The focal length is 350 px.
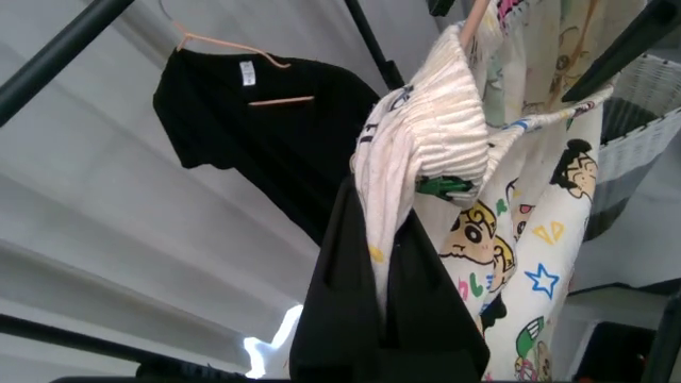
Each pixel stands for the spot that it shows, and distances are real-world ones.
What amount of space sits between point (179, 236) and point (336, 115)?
73.5 cm

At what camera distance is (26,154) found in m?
0.75

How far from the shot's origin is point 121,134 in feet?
2.80

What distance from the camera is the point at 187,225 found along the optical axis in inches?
40.95

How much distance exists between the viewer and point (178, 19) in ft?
2.75

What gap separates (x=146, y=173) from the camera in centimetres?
92.1

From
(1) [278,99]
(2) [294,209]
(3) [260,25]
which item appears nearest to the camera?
(1) [278,99]

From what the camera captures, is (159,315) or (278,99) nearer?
(278,99)

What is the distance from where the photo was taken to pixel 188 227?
104.5 cm

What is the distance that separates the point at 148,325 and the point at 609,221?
4.546 ft

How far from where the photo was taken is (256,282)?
128.6 centimetres

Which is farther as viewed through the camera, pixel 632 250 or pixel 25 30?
pixel 632 250

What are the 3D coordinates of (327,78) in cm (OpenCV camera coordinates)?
(-1.6, -15.8, 48.3)

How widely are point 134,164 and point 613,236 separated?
4.395 ft

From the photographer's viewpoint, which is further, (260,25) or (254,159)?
(260,25)

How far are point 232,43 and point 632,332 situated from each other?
3.682 ft

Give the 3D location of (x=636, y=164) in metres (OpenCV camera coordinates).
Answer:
(0.651, -0.060, 0.752)

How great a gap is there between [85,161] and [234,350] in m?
0.88

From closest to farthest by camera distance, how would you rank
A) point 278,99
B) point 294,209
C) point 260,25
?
point 278,99 → point 294,209 → point 260,25

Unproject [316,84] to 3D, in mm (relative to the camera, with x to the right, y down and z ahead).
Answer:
(-31, -152, 492)

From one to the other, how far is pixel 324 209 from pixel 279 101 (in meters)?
0.28

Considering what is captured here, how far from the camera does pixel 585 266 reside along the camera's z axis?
3.231 ft

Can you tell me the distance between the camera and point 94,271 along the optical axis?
0.93 metres
